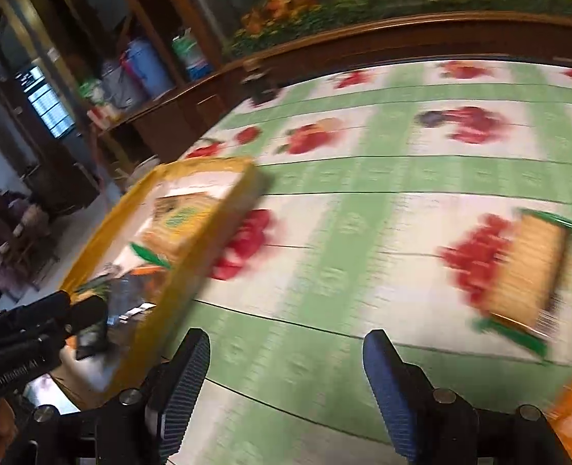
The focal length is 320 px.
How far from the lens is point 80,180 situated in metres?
3.160

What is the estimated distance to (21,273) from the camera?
234.5cm

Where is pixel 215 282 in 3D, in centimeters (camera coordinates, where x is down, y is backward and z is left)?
(4.3, -27.0, 6.2)

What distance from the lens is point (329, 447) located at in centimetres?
14.0

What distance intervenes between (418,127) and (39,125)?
3847 millimetres

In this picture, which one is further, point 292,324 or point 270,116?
point 270,116

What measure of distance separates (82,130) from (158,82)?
950 mm

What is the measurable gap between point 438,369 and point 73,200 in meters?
4.087

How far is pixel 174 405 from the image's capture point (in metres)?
0.071

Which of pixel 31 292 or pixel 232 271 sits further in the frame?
pixel 31 292

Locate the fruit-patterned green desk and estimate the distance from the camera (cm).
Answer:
(379, 187), 27.3 cm

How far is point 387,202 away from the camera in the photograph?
0.255 m

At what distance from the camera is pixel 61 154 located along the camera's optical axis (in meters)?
2.911

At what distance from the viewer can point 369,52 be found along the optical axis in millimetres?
1031

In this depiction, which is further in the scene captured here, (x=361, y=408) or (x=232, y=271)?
(x=232, y=271)

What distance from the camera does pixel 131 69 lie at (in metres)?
1.426

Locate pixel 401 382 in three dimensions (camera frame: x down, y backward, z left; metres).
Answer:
(0.040, -0.074, -0.031)

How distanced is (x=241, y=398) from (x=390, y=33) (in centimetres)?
120.0
